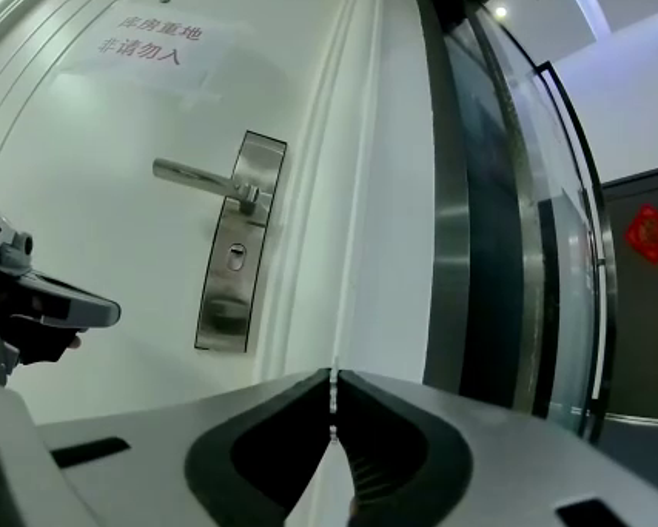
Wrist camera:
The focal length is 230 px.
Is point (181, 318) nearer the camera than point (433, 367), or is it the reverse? Point (181, 318)
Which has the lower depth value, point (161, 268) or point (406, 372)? Point (161, 268)
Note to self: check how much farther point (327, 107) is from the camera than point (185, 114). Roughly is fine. 6 cm
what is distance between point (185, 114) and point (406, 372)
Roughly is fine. 57 cm
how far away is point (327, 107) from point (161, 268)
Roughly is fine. 37 cm
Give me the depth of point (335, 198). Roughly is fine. 34 cm
